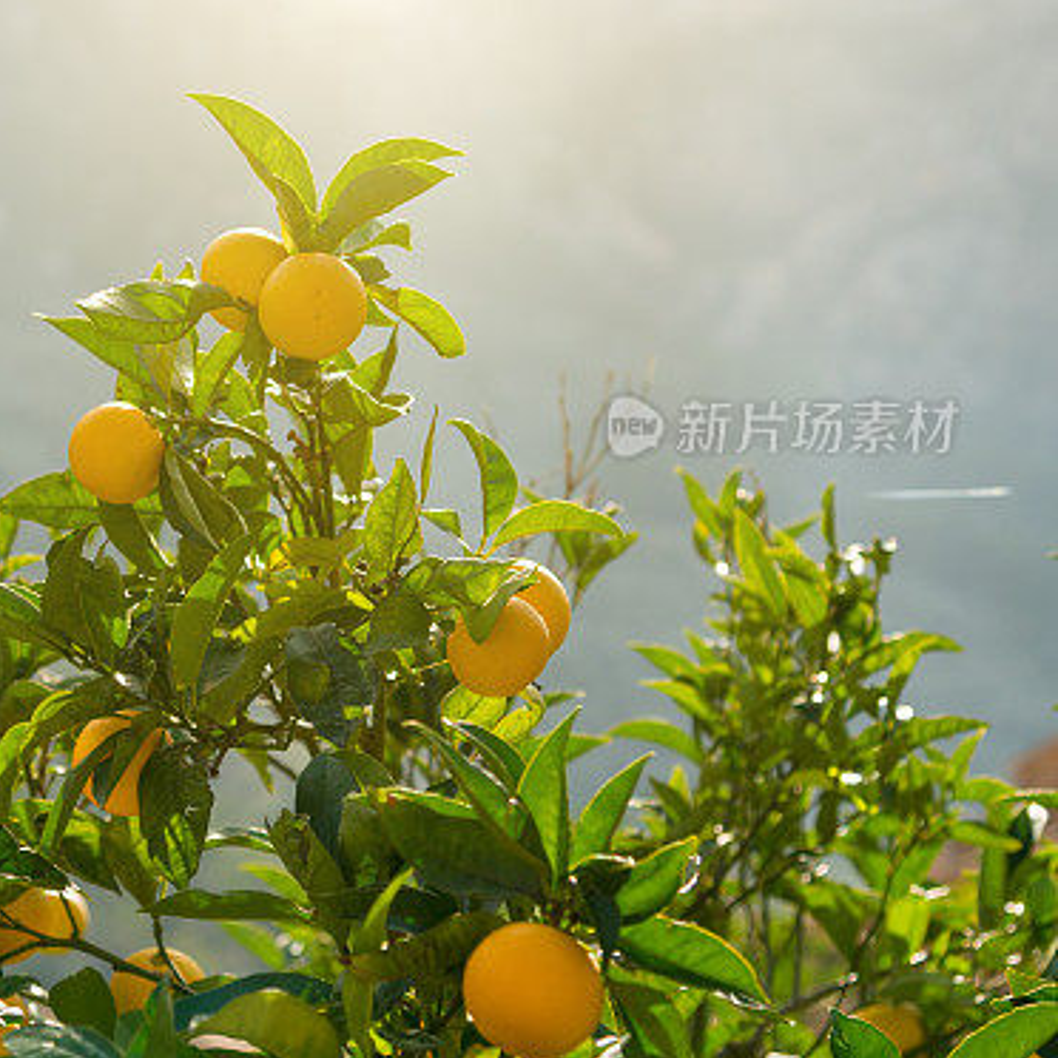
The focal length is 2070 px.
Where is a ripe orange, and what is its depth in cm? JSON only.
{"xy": [533, 991], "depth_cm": 105.2}
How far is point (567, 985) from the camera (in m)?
1.055
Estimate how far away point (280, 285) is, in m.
1.272
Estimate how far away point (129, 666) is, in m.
1.336
